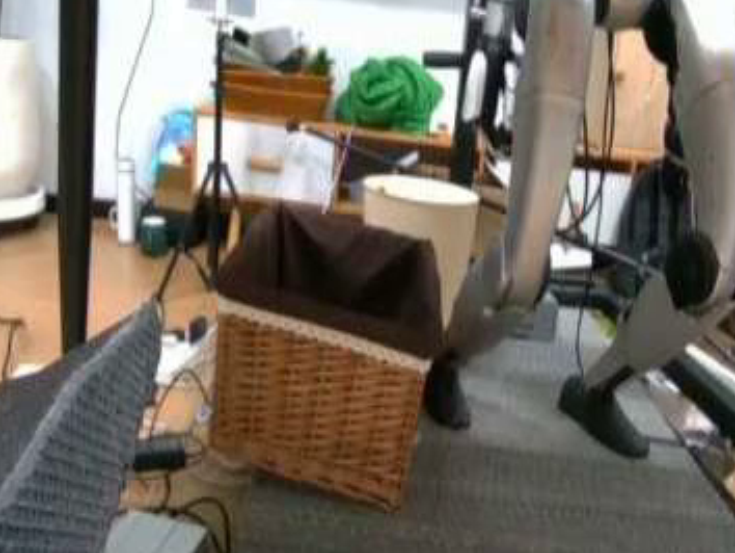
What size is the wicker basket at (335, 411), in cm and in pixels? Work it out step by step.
Real span: about 28.8 cm
Endpoints: (217, 377), (413, 434)
Span in the image = sqrt((413 - 217)^2 + (434 - 377)^2) = 204 px
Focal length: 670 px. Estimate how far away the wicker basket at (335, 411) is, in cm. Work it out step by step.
Distance from the camera = focal length * real span / span in the image = 670 * 28.8 / 204 = 94.6 cm
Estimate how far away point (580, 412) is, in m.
1.303
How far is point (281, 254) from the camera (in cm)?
126.8
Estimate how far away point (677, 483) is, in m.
1.151
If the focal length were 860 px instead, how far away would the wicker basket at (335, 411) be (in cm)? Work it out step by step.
Distance from the camera = focal length * real span / span in the image = 860 * 28.8 / 204 = 121.4 cm
